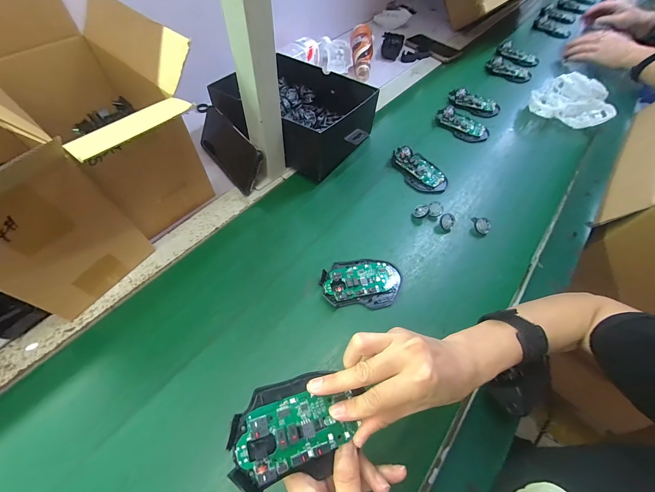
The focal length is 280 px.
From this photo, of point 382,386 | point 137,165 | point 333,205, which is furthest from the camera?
point 333,205

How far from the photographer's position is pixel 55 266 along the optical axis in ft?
1.00

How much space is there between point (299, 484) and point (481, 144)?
27.72 inches

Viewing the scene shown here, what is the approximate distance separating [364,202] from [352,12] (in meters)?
0.82

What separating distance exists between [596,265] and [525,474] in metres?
0.45

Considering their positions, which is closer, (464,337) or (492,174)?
(464,337)

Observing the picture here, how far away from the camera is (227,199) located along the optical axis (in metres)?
0.47

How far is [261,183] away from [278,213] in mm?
66

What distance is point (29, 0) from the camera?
361 millimetres

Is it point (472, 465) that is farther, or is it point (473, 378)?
point (472, 465)

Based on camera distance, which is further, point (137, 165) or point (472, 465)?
point (137, 165)

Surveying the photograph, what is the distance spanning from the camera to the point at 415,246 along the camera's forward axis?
1.466ft

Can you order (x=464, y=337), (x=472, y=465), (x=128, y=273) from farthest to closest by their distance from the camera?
1. (x=128, y=273)
2. (x=472, y=465)
3. (x=464, y=337)

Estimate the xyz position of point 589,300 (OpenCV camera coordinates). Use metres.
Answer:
(0.314, 0.065, 0.334)

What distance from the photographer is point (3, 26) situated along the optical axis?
35.6cm

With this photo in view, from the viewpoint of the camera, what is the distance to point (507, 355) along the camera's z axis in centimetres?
26.8

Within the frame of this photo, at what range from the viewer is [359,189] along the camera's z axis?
507 millimetres

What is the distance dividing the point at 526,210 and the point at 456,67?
0.58 metres

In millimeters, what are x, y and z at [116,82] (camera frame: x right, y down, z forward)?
(-357, -277, 474)

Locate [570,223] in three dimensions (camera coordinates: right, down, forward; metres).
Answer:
(0.435, -0.041, 0.500)

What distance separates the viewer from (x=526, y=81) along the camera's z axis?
888 millimetres

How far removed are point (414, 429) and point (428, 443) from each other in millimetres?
19

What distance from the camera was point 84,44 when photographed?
1.388 feet
